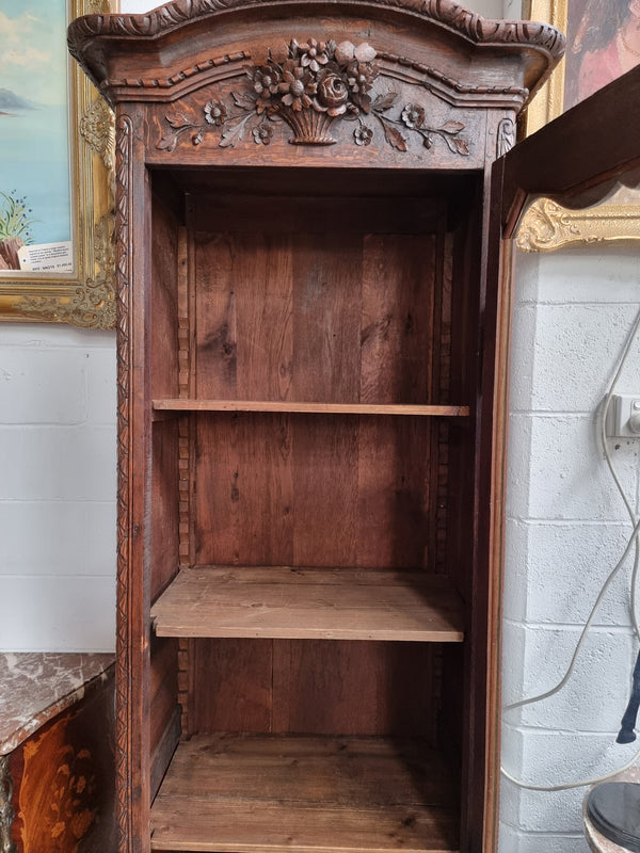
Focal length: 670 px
**Question:** What is the distance between the camera and the cabinet back panel at (313, 687) in m?
**Answer:** 1.55

**Question:** What's the span of the carved scroll ornament at (313, 102) along its longest direction in m?
**Answer:** 0.49

**Question:** how long is the thing, the small white paper tag at (47, 257)
(in m)
**Answer:** 0.13

**Question:** how far away is the small white paper tag at (47, 257) from the camera in this shot
(in m)
**Answer:** 1.55

